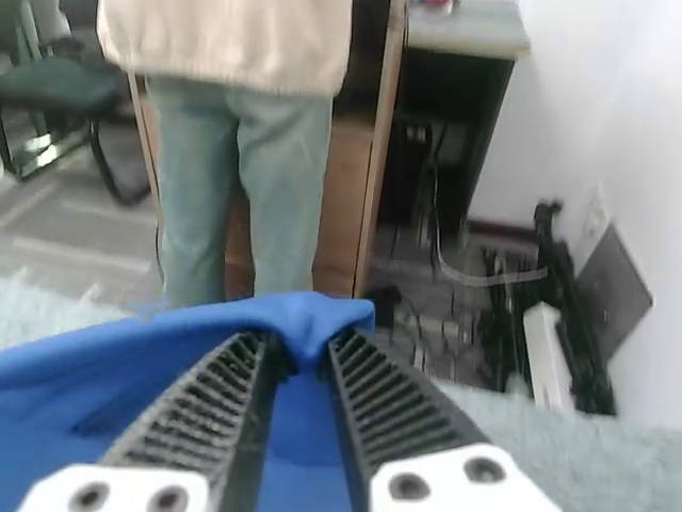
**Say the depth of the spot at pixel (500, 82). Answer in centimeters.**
130.5 cm

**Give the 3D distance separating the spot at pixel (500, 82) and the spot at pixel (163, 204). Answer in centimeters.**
93.2 cm

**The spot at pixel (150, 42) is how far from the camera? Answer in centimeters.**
71.0 cm

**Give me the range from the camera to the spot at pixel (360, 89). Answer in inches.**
37.2 in

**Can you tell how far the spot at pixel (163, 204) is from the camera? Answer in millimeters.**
921 mm

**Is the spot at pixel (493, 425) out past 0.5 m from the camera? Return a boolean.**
False

